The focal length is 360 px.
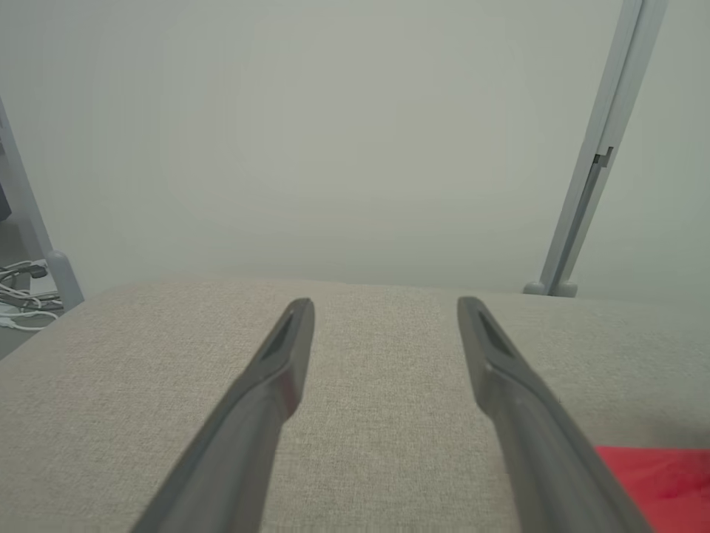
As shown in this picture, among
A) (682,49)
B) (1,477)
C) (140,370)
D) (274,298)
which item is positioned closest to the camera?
(1,477)

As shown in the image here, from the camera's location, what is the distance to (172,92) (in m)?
0.60

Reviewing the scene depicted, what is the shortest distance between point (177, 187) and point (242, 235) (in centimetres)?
13.3

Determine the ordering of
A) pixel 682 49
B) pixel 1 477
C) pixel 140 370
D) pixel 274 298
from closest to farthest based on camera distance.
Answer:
pixel 1 477
pixel 140 370
pixel 274 298
pixel 682 49

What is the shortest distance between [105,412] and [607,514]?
296mm

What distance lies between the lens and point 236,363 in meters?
0.29

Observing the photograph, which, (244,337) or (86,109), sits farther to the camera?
(86,109)

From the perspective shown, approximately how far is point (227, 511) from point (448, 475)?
182mm

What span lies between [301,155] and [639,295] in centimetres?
73.3

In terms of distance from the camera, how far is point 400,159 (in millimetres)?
616

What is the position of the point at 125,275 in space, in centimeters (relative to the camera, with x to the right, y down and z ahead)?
(-45.6, 1.9, 76.0)

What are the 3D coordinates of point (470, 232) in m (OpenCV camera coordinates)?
(0.218, -0.065, 0.660)

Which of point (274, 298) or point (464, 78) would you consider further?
point (464, 78)

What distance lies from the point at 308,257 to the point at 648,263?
2.229ft

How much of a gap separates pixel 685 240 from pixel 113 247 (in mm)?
1115

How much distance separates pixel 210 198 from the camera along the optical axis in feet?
2.21

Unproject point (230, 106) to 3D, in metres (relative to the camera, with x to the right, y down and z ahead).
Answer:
(-0.197, -0.255, 0.605)

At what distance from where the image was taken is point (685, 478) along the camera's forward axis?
7.10 inches

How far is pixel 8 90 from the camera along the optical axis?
619 mm

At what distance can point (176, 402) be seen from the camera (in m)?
0.26

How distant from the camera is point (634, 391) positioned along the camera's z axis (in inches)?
9.87

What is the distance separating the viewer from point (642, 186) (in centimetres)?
60.0

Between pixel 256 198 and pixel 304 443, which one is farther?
pixel 256 198
